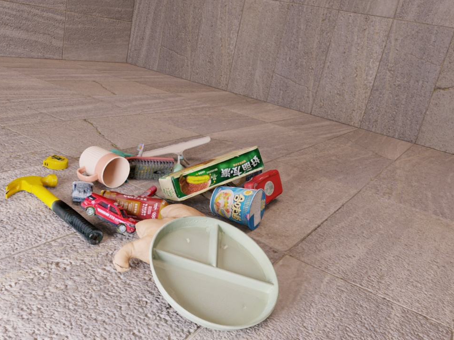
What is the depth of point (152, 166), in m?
1.165
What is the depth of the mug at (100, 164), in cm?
109.6
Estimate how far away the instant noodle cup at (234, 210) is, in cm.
103.0
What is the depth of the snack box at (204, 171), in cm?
106.9
